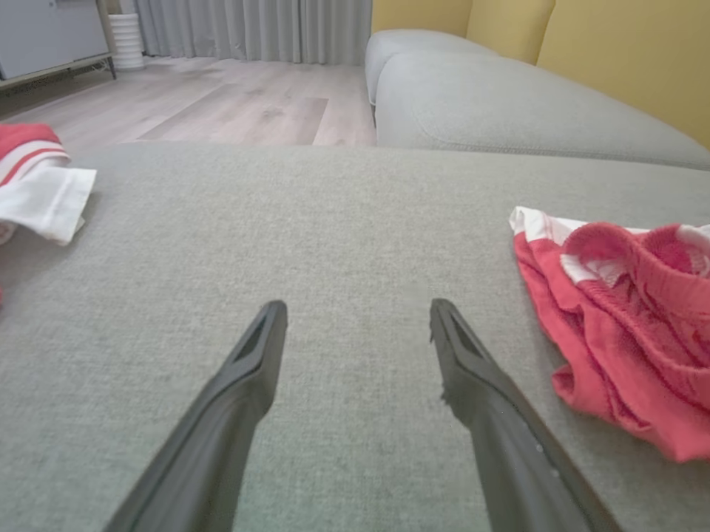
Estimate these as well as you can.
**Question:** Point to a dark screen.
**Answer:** not in the image

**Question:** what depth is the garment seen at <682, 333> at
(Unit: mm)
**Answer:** 136

